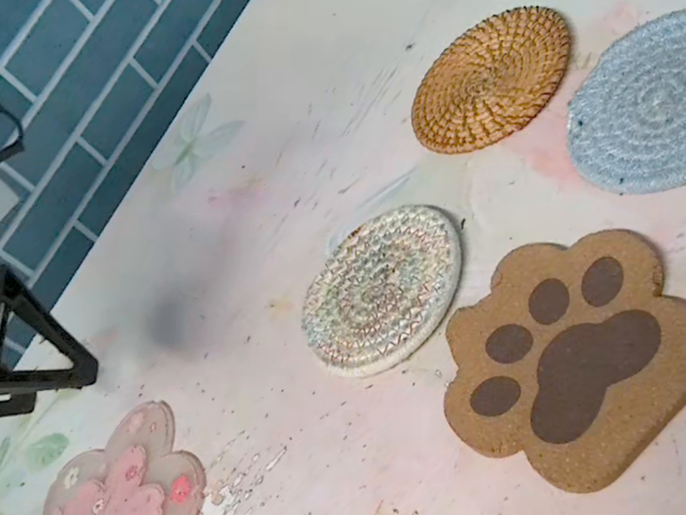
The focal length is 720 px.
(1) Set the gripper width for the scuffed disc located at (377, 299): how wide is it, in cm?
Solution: About 10.7cm.
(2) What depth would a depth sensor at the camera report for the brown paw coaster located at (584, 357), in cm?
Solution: About 32.6cm.
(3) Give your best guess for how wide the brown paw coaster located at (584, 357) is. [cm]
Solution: About 11.5cm.
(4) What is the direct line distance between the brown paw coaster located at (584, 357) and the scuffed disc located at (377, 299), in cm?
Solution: About 13.6cm.
